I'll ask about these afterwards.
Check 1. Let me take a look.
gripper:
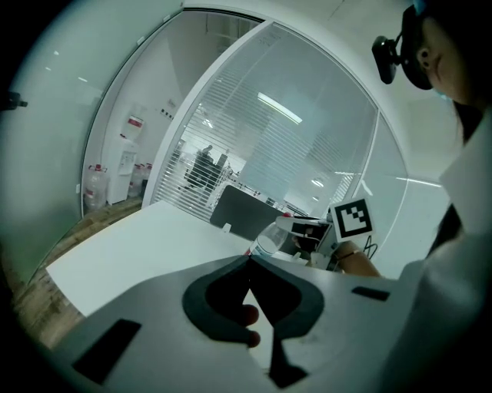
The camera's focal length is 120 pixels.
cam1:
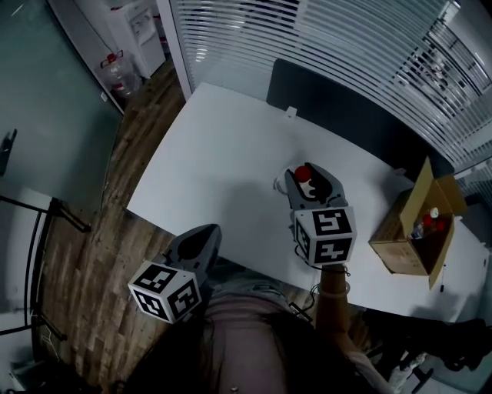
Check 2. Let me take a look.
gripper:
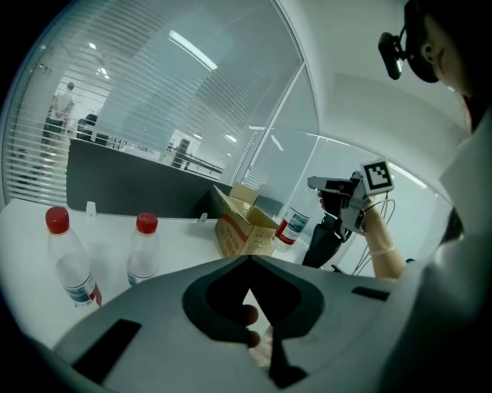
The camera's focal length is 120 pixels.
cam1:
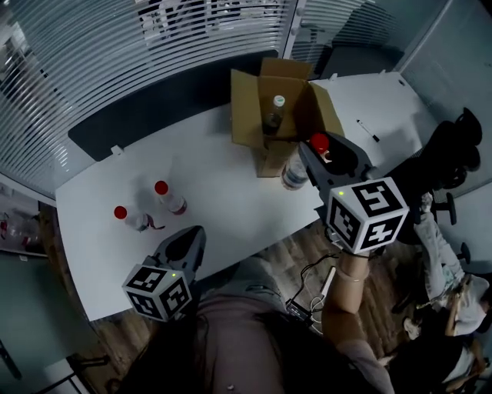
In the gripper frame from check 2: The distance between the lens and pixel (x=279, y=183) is one hundred thirty-four centimetres.
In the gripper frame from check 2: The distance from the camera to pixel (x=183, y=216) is fifty-six centimetres.
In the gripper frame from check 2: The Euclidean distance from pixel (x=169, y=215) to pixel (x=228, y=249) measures thirty-three centimetres.
